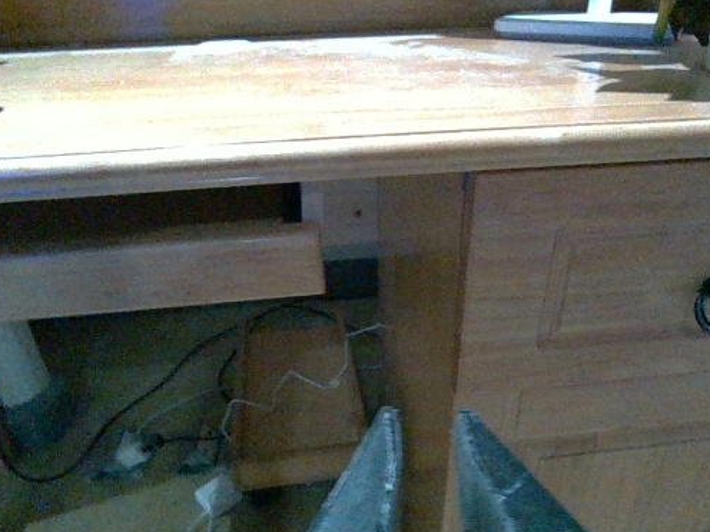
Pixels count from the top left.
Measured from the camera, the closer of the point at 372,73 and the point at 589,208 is the point at 589,208.
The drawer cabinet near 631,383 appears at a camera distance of 47.8 cm.
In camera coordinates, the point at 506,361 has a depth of 45.3 cm.
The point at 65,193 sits 34.8 cm from the camera.
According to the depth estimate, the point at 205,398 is 130.0 cm from the camera.
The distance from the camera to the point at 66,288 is 36.8 cm.
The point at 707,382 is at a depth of 48.5 cm.
